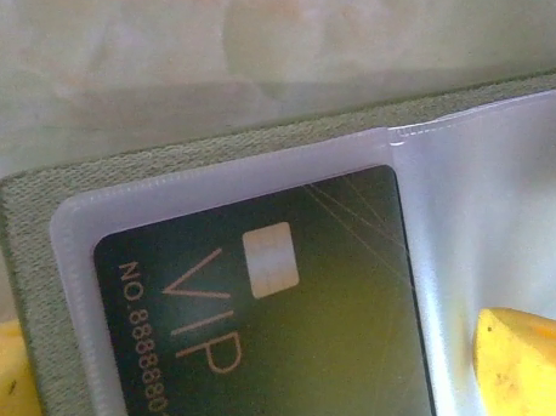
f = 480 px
gripper translation to the card holder at x=512, y=223 - Right: 4.9 centimetres, up: 0.9 centimetres, forward: 1.5 centimetres.
lateral move to align with the dark card - Left: 0.4 centimetres.
